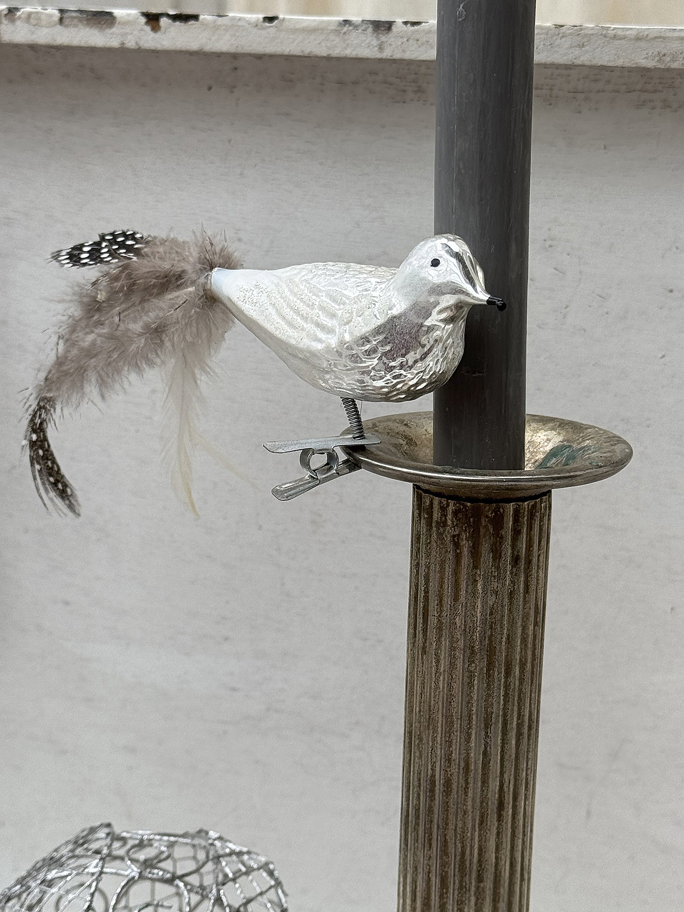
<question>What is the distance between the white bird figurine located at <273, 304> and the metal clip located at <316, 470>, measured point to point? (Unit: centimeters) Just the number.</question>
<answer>4.5</answer>
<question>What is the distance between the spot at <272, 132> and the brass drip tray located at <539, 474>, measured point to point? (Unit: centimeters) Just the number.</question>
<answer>23.6</answer>
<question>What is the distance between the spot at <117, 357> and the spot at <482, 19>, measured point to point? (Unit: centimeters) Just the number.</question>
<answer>14.6</answer>
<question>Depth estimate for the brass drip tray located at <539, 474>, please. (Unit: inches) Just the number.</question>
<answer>13.2</answer>
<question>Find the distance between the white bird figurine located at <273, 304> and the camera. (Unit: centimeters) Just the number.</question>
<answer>37.4</answer>
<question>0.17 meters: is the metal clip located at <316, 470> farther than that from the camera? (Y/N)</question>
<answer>Y</answer>
